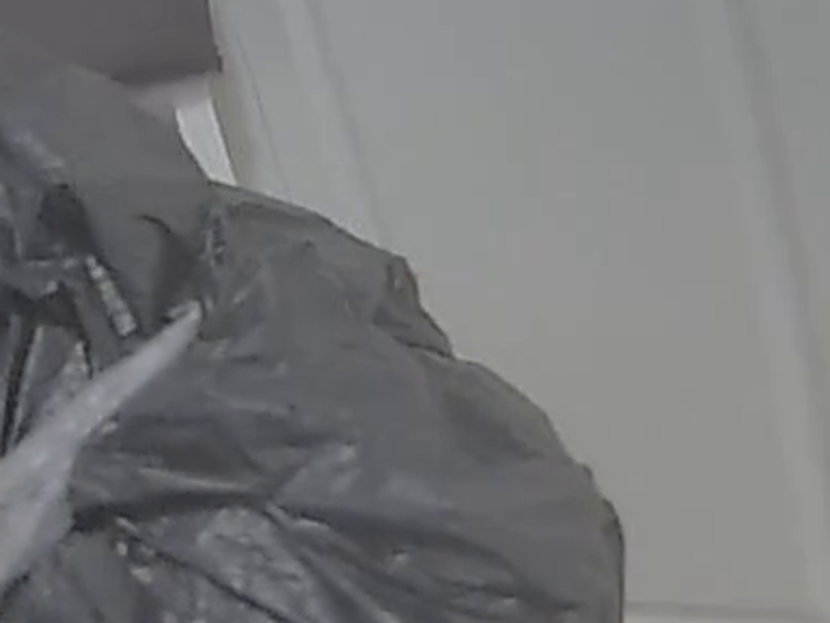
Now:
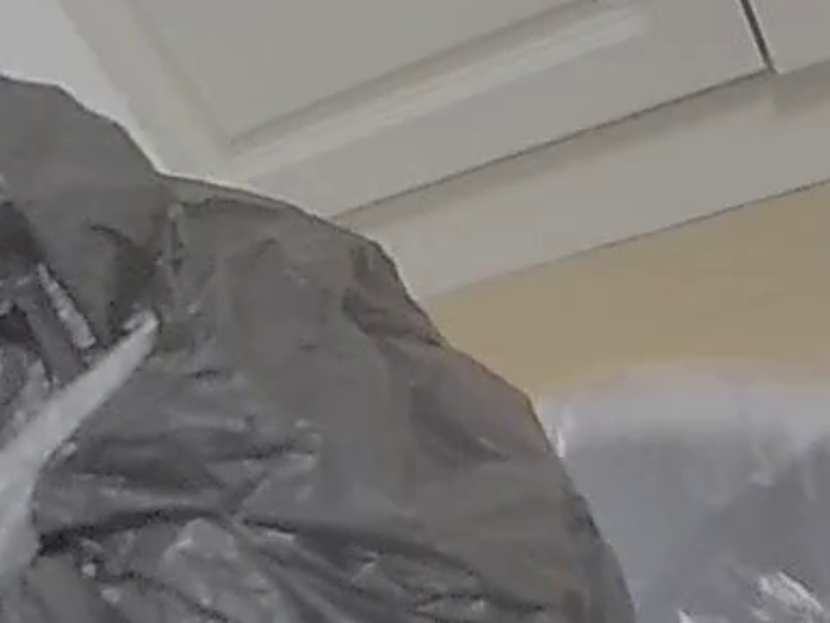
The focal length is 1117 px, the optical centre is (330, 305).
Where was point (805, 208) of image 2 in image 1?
out of view
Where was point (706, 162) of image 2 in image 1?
out of view
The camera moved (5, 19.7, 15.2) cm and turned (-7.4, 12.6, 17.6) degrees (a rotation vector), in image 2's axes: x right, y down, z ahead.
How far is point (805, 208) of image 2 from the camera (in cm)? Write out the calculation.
In image 1: out of view, so can't triangulate
Depth by eye ≈ 62.0 cm
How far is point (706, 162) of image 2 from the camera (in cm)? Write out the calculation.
In image 1: out of view, so can't triangulate
Depth by eye ≈ 64.1 cm
